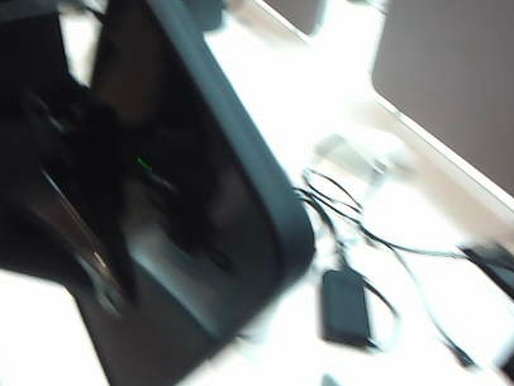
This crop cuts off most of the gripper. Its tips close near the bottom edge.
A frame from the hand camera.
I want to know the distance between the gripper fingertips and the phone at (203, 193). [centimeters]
4cm
